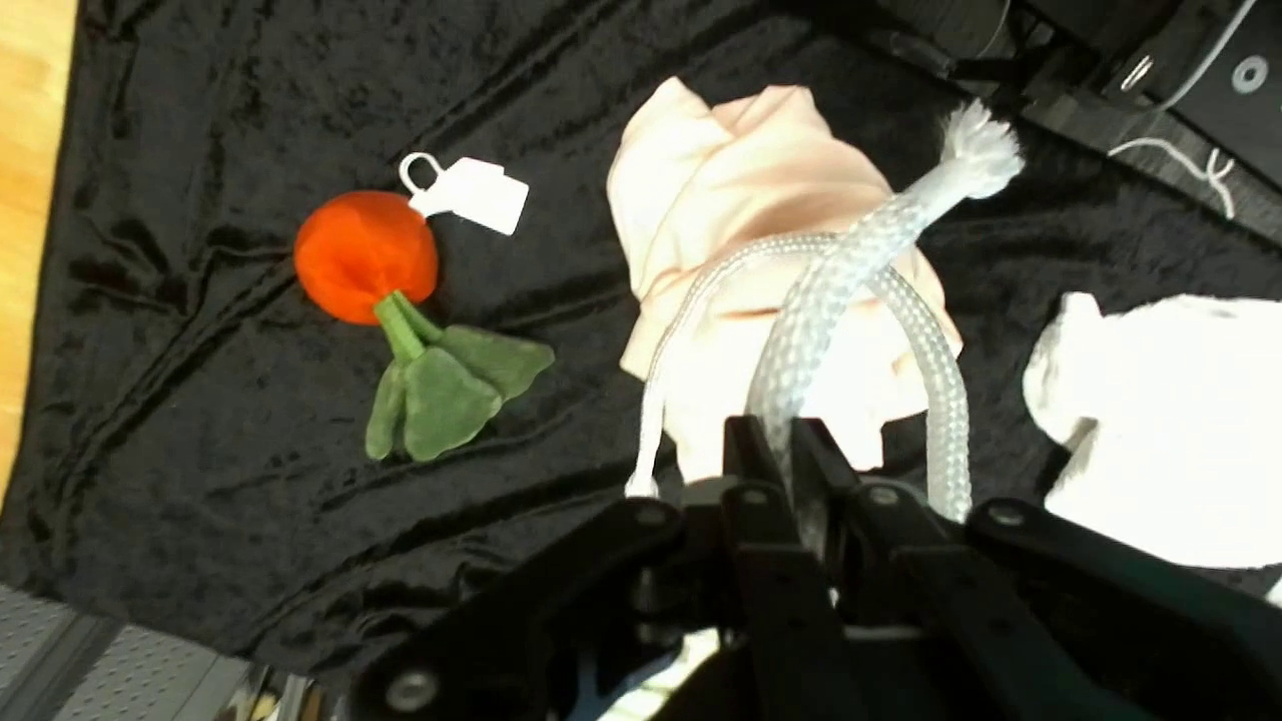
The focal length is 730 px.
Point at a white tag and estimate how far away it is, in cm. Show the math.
Location: (486, 193)
Edge pixels: (401, 177), (524, 204)
Size in the image = sqrt((524 - 401)**2 + (204 - 177)**2) = 126 px
Real size ~ 7.5 cm
Depth = focal length * real size / size in the image = 730 * 7.5 / 126 = 43.5 cm
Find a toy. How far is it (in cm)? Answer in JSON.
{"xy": [401, 328], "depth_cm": 42.1}
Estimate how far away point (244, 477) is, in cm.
53.7
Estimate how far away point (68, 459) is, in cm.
52.6
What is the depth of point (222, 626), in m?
0.586
